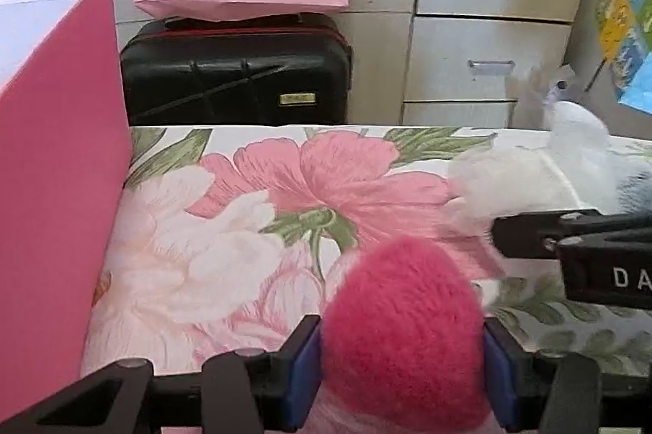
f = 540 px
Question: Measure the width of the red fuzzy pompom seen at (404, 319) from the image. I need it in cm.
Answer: Around 4.2 centimeters across.

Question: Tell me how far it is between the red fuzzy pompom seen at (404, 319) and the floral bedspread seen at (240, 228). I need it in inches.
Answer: Approximately 5.4 inches.

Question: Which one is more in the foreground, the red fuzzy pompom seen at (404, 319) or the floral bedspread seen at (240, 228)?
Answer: That's the red fuzzy pompom.

